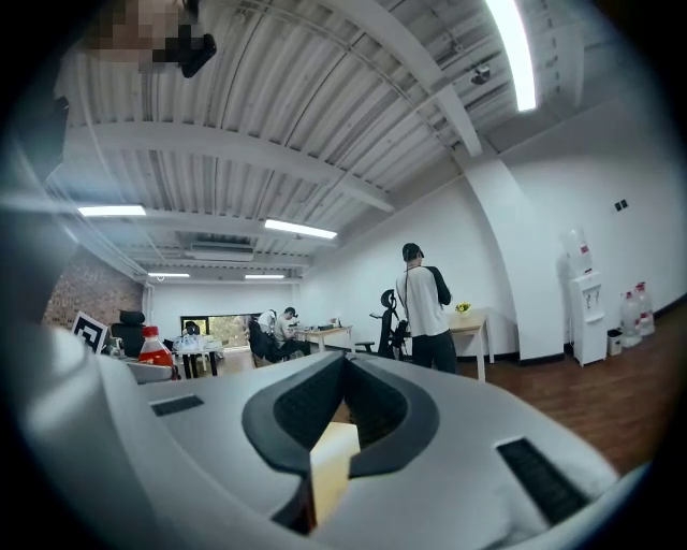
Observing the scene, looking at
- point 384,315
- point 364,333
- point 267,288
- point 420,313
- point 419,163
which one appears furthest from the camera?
point 267,288

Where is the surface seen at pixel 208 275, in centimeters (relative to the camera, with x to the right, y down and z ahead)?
(-393.3, 1.8, 408.6)

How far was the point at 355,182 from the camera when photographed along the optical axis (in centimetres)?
212.7

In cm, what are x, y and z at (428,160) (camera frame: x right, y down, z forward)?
(130.1, -170.0, 197.0)

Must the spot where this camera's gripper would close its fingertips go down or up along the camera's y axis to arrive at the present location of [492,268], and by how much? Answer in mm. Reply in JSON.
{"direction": "up", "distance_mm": 139}

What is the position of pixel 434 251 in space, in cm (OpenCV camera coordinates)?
(137.8, -34.1, 222.4)

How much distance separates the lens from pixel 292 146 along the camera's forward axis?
5.144 feet

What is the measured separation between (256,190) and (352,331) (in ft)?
10.99

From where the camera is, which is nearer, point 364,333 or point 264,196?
point 264,196

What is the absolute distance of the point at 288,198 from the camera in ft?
8.08

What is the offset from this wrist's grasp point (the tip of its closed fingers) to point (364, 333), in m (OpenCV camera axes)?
(0.500, 1.198, 3.247)

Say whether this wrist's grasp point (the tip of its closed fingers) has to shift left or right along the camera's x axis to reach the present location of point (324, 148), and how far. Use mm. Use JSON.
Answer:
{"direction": "left", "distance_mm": 191}

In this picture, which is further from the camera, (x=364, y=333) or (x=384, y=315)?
(x=364, y=333)

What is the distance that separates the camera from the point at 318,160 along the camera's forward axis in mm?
1761

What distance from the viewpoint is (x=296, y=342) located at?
2.75 metres

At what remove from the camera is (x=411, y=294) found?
126.5 cm

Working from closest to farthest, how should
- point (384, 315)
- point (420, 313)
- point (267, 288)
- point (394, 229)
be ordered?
point (420, 313) → point (384, 315) → point (394, 229) → point (267, 288)

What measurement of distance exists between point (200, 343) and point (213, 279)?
340.5cm

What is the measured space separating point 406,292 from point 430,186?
1.89 metres

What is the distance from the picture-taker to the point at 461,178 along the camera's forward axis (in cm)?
180.5

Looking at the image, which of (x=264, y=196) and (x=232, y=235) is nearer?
(x=264, y=196)

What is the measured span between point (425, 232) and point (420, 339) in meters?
1.76

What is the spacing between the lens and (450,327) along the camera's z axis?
4.057 feet

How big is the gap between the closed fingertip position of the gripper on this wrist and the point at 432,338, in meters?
1.31

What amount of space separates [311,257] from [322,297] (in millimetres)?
1344

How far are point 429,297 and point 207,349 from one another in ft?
8.19

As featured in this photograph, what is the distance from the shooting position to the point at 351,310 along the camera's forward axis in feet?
12.07
